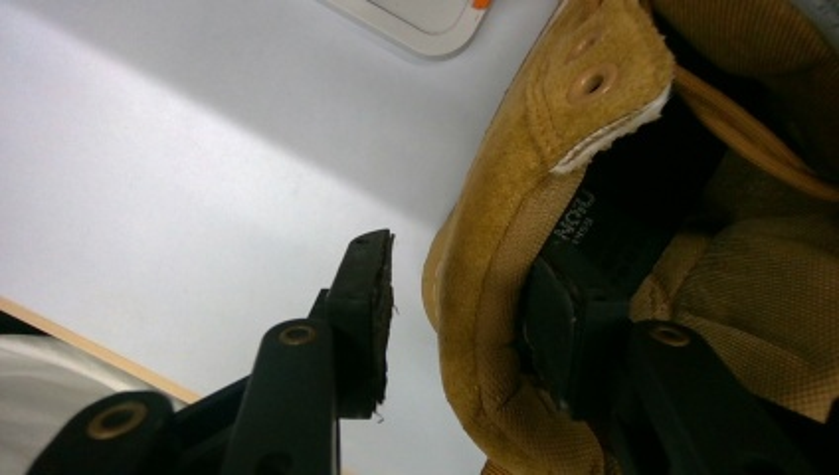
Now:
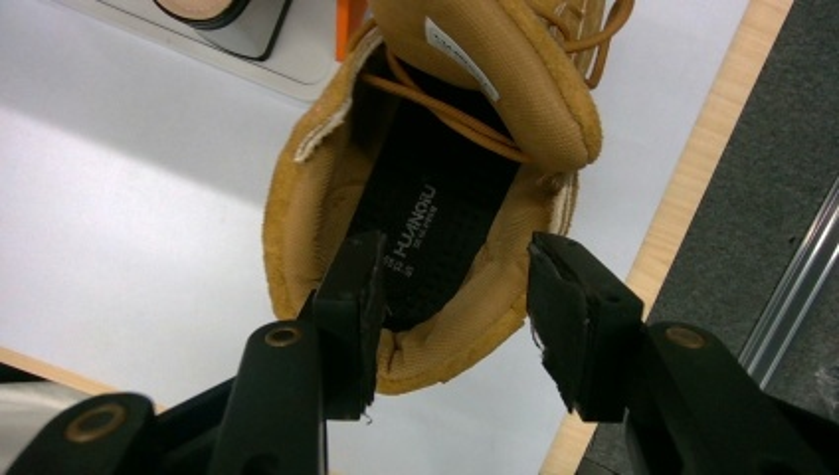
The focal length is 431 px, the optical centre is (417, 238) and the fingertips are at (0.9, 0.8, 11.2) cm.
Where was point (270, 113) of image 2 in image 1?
[372, 65]
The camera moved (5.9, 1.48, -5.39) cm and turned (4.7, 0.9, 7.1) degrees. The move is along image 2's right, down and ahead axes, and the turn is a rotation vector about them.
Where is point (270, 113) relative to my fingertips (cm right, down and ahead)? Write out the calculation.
Same point in image 1: (372, 65)
Lens distortion: small
With the camera's turn undone = (372, 65) rotated by (-4.7, -0.9, -7.1) degrees = (348, 111)
Parallax in x = 348 - 270 = 78 px
Pixels from centre = 348 - 417 = -69 px
Depth = (focal length * move right - pixels from centre * move ahead) / parallax = (431 * 5.9 - (-69) * (-5.39)) / 78 = (2542.9 - 371.91) / 78 = 2170.99 / 78 = 27.8 cm
Right of the camera = (x - centre x) * depth / focal length = (270 - 417) * 27.8 / 431 = -9.5 cm
Down from the camera = (y - centre y) * depth / focal length = (113 - 238) * 27.8 / 431 = -8.1 cm
Offset = (right, down, depth) - fingertips = (-9.5, -8.1, 27.8) - (0.9, 0.8, 11.2) = (-10.4, -8.9, 16.6) cm
Between the fingers? no
